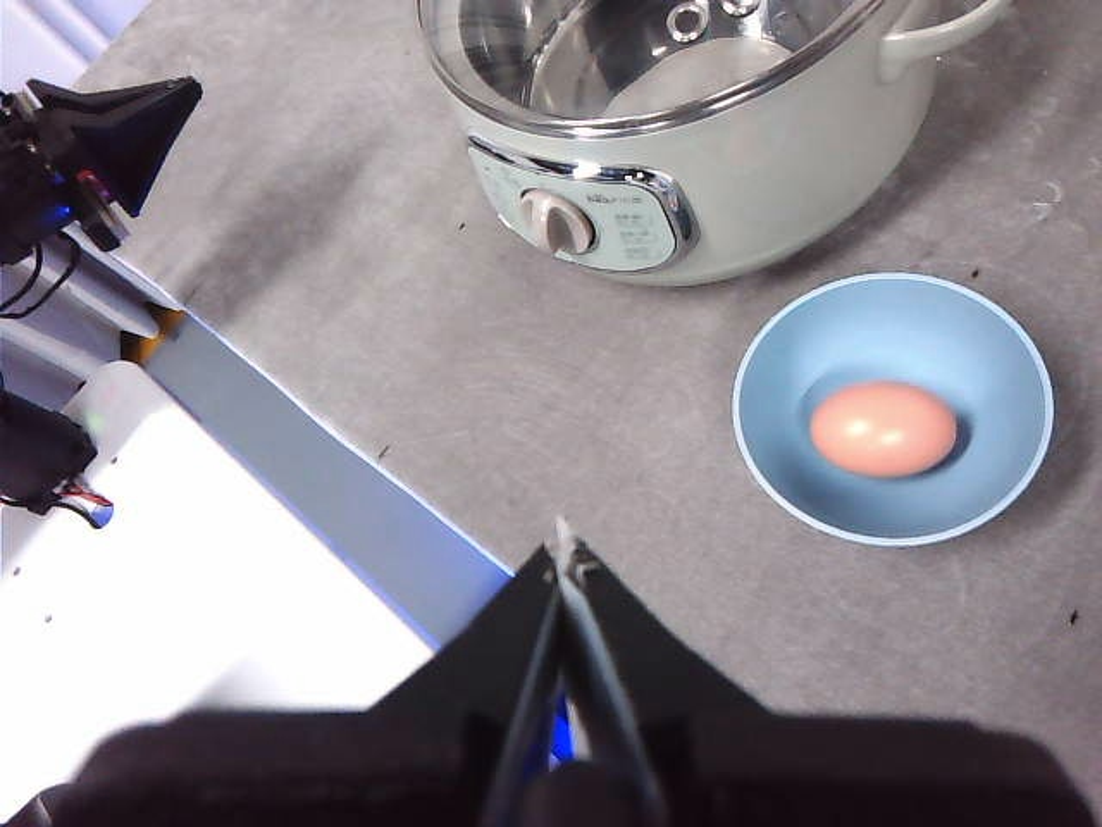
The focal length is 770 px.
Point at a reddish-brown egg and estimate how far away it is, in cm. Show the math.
Position in the image: (885, 428)
Edges: (884, 381), (884, 478)
Apparent size = 478 − 381 = 97 px
Actual size ≈ 4.2 cm
Distance = focal length × actual size / apparent size = 770 × 4.2 / 97 = 33.3 cm
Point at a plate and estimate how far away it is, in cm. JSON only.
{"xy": [775, 431], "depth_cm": 35.9}
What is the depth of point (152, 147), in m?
0.44
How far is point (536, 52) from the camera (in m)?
0.45
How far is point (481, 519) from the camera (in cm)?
41.8
